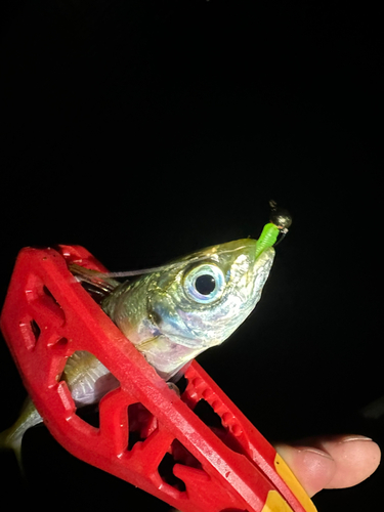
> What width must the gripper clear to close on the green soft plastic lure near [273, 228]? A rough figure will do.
Approx. 7 mm
